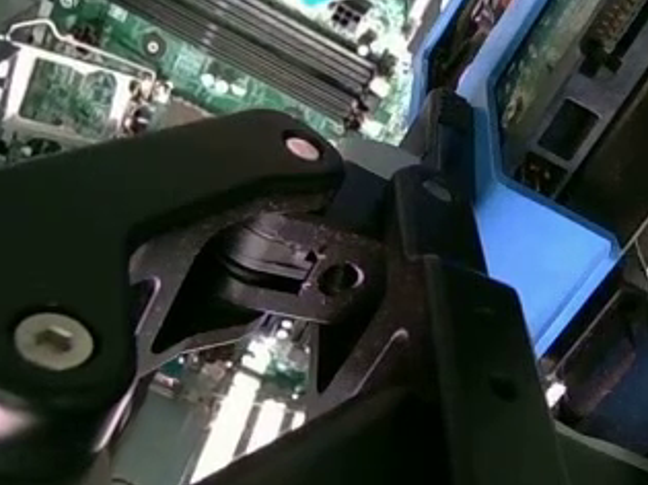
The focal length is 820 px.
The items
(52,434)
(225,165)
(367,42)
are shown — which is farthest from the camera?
(367,42)

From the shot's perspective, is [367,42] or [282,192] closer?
[282,192]

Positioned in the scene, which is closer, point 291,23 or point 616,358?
point 616,358

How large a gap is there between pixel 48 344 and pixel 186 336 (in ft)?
0.111

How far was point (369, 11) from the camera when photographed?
0.380 meters

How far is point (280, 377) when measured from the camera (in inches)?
19.86

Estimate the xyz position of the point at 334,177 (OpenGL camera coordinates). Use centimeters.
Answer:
(0.2, 0.9, -11.1)

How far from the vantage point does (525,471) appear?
72 mm

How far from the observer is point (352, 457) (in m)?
0.076

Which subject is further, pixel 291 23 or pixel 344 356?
pixel 291 23

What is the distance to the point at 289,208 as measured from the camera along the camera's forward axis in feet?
0.345

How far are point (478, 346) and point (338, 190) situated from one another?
3.6 cm

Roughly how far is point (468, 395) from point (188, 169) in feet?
0.139

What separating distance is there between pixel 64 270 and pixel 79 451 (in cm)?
1.6

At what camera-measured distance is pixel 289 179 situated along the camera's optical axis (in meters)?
0.104

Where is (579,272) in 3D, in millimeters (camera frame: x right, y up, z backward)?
(43, -5, -133)

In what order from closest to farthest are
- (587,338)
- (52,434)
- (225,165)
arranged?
1. (52,434)
2. (225,165)
3. (587,338)

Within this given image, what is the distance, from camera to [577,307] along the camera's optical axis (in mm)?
133

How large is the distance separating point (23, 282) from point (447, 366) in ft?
0.129

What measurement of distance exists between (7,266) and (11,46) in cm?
35.4

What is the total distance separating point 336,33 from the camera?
15.18 inches

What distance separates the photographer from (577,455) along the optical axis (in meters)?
0.086

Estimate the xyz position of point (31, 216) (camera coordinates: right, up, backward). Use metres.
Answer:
(-0.027, 0.002, -0.082)
